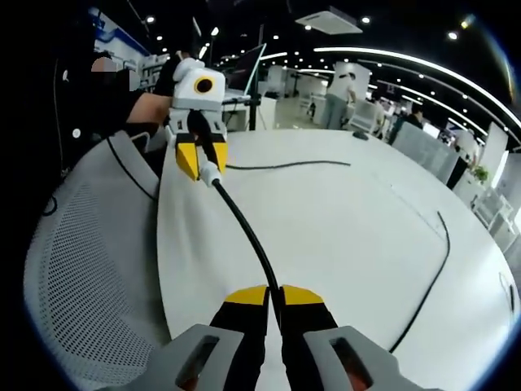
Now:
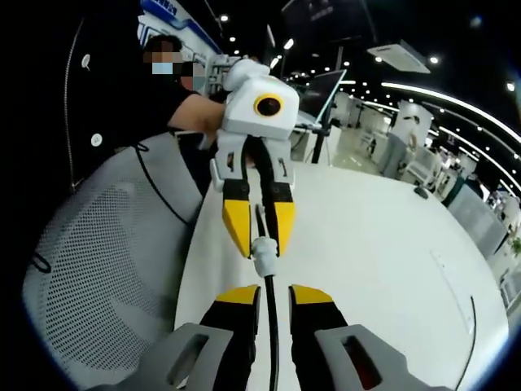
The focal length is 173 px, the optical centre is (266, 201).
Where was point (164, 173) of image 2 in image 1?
[126, 161]
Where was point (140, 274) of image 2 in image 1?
[125, 240]
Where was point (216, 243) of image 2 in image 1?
[179, 204]
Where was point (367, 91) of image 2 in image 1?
[300, 60]
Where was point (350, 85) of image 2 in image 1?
[282, 57]
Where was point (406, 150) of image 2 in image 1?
[347, 106]
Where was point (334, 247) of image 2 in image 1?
[277, 183]
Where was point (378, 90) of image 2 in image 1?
[312, 56]
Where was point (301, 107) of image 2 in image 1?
[231, 86]
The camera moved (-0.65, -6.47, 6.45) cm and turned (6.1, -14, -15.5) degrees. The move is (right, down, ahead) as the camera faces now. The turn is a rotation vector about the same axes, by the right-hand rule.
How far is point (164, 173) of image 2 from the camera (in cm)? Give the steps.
Match in image 1: (126, 161)
Lens distortion: too large to triangulate
Estimated depth ≈ 26.2 cm
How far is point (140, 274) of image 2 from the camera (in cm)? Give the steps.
Match in image 1: (125, 240)
Lens distortion: too large to triangulate
Estimated depth ≈ 16.2 cm
